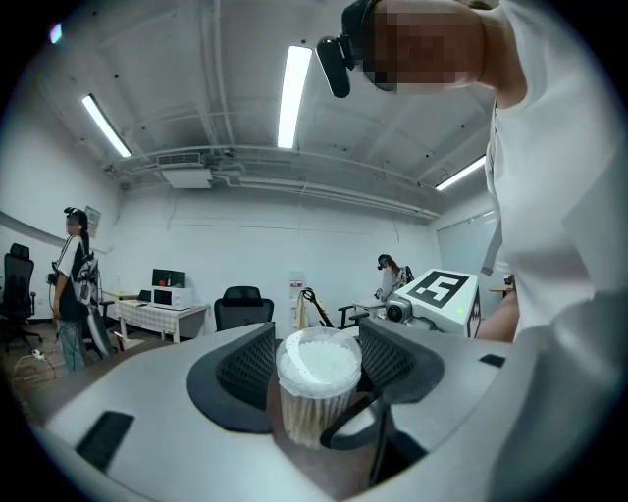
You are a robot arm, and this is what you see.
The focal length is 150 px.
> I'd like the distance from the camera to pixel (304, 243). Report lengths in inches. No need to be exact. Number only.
111
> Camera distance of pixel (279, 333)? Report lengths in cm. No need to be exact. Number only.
233
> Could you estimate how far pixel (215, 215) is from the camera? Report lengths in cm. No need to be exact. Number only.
250
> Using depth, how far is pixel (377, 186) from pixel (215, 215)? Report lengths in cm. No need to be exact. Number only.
368
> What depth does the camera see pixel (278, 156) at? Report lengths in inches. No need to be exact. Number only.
102
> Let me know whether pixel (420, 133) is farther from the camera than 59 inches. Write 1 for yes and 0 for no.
1
